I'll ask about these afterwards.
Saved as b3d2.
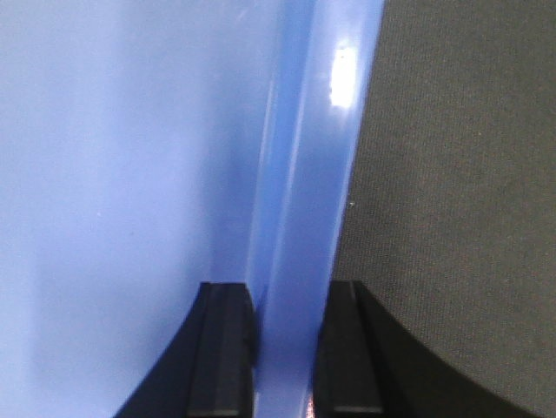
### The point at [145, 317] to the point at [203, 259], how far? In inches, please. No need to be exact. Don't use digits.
One inch

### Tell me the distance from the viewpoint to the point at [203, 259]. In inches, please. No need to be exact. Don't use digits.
Six inches

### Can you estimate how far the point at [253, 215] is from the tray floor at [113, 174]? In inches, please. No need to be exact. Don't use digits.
Two inches

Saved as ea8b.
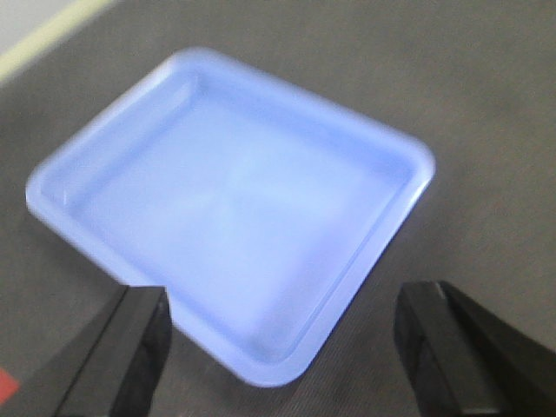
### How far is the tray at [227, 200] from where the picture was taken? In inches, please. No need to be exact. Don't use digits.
Seventeen inches

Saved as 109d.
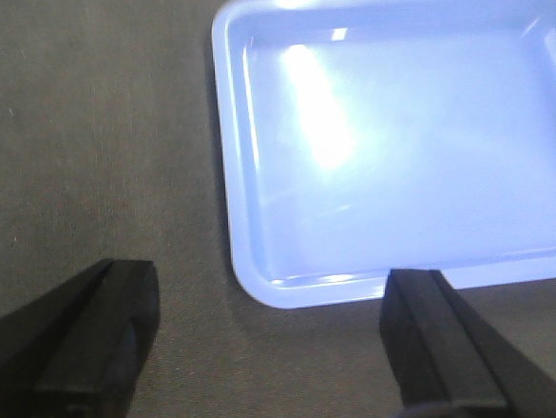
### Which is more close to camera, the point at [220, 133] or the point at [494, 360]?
The point at [494, 360]

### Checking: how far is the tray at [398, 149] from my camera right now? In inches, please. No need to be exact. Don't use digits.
Fifteen inches

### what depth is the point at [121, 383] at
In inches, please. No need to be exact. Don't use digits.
Three inches

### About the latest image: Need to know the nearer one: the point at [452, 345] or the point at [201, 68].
The point at [452, 345]

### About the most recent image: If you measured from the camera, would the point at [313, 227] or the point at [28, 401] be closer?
The point at [28, 401]

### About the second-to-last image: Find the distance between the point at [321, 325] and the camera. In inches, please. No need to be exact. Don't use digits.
Thirteen inches

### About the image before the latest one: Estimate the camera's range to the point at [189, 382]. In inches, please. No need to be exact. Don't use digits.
Thirteen inches

